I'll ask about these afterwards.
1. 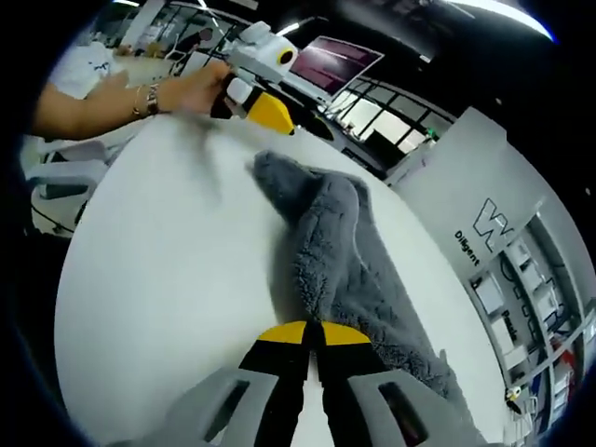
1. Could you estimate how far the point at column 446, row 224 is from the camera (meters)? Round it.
~2.2 m
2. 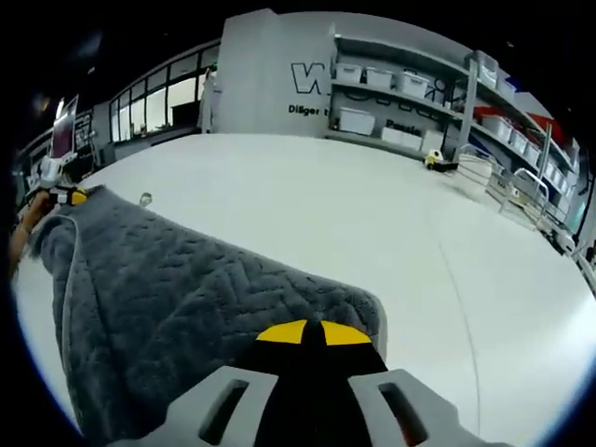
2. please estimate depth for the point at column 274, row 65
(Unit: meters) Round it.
~1.9 m
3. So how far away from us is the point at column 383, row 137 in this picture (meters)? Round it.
~1.8 m
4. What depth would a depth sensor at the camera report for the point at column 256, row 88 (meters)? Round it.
~2.1 m
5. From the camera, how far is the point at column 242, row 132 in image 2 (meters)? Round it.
~2.5 m
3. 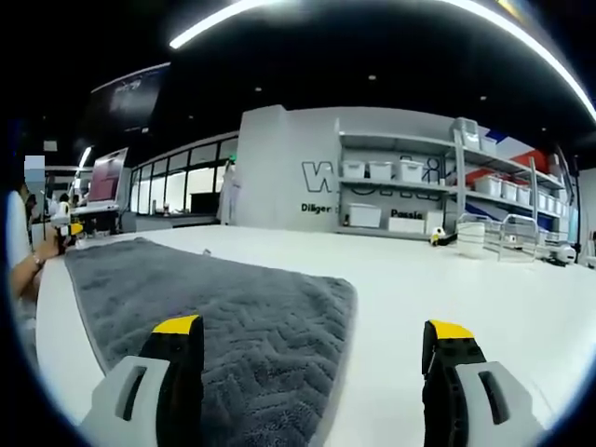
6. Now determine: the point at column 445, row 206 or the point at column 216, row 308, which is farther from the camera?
The point at column 445, row 206
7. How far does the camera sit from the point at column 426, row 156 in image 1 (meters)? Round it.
~2.4 m
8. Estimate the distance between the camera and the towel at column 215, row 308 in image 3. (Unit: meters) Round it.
~0.2 m
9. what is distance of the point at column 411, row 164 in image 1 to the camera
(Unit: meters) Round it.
~2.3 m
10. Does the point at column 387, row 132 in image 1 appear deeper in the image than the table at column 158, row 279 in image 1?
Yes
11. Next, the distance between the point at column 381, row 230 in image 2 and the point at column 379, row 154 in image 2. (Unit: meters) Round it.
~0.6 m
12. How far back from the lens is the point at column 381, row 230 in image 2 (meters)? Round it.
~0.2 m
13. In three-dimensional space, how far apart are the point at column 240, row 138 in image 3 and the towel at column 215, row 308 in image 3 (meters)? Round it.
~3.4 m
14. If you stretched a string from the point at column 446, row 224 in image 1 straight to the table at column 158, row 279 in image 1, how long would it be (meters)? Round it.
~2.9 m
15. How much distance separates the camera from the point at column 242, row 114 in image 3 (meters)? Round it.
~2.9 m
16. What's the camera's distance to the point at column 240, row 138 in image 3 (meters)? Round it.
~2.9 m
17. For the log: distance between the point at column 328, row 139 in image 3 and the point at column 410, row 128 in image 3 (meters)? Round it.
~1.3 m
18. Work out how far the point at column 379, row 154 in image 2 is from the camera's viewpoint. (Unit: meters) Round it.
~0.7 m
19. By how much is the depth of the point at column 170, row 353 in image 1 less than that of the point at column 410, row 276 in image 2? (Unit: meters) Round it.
0.1 m
